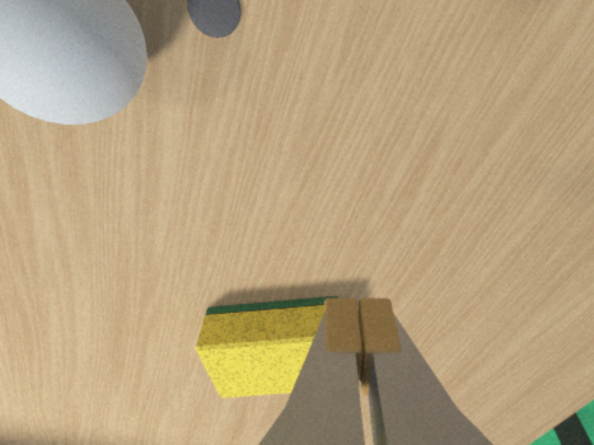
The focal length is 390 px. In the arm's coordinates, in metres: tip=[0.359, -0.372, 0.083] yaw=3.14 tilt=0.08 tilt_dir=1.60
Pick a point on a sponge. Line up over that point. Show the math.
Sponge: pixel (258, 345)
Going straight down, the gripper lands at: (338, 137)
Offset right in the picture ~ -0.045 m
Offset up in the picture ~ -0.117 m
Picture right, in the arm's axes = (cos(yaw), sin(yaw)) = (cos(3.14), sin(3.14)) = (-1.000, 0.002)
Picture up, in the arm's axes = (-sin(yaw), cos(yaw)) = (-0.002, -1.000)
Move = offset right * picture right + offset up * picture up = -0.045 * (-1.000, 0.002) + (-0.117) * (-0.002, -1.000) = (0.045, 0.117) m
Target = tip + move = (0.359, -0.372) + (0.045, 0.117) = (0.404, -0.255) m
Length of the move = sqrt(0.045**2 + 0.117**2) = 0.125 m
Already lined up (within 0.02 m)? 0.125 >= 0.02, so no
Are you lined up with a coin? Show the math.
Coin: pixel (214, 10)
Going straight down, the gripper lands at: (338, 137)
Offset right in the picture ~ -0.050 m
Offset up in the picture ~ 0.056 m
Picture right, in the arm's axes = (cos(yaw), sin(yaw)) = (cos(3.14), sin(3.14)) = (-1.000, 0.002)
Picture up, in the arm's axes = (-sin(yaw), cos(yaw)) = (-0.002, -1.000)
Move = offset right * picture right + offset up * picture up = -0.050 * (-1.000, 0.002) + 0.056 * (-0.002, -1.000) = (0.050, -0.056) m
Target = tip + move = (0.359, -0.372) + (0.050, -0.056) = (0.409, -0.428) m
Length of the move = sqrt(0.050**2 + (-0.056)**2) = 0.075 m
Lined up (within 0.02 m)? 0.075 >= 0.02, so no
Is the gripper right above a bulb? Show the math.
Bulb: pixel (52, 48)
Going straight down, the gripper lands at: (338, 137)
Offset right in the picture ~ -0.088 m
Offset up in the picture ~ 0.053 m
Picture right, in the arm's axes = (cos(yaw), sin(yaw)) = (cos(3.14), sin(3.14)) = (-1.000, 0.002)
Picture up, in the arm's axes = (-sin(yaw), cos(yaw)) = (-0.002, -1.000)
Move = offset right * picture right + offset up * picture up = -0.088 * (-1.000, 0.002) + 0.053 * (-0.002, -1.000) = (0.088, -0.053) m
Target = tip + move = (0.359, -0.372) + (0.088, -0.053) = (0.447, -0.425) m
Length of the move = sqrt(0.088**2 + (-0.053)**2) = 0.103 m
Lined up (within 0.02 m)? 0.103 >= 0.02, so no
